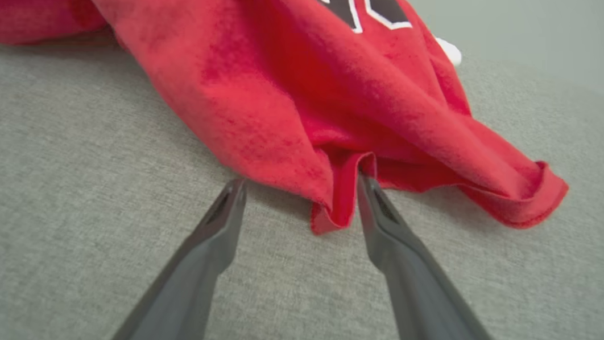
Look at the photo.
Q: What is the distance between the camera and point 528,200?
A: Its depth is about 12.6 cm.
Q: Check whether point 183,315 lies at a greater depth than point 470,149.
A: no
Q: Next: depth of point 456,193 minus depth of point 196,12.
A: That's about 5.9 cm.
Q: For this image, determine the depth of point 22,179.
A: Estimated at 11.5 cm.
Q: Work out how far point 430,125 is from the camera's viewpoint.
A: I'd estimate 11.3 cm.
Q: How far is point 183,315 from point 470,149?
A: Close to 11.9 cm.
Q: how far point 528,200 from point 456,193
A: Approximately 3.6 cm.
